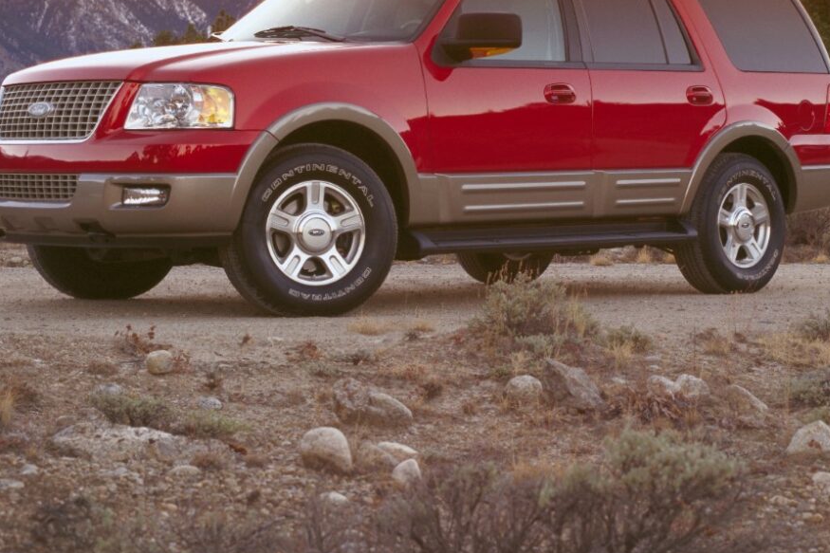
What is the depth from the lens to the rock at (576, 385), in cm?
663.7
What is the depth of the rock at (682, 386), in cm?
674.6
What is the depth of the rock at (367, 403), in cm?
621.9
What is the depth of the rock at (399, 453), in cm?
568.4
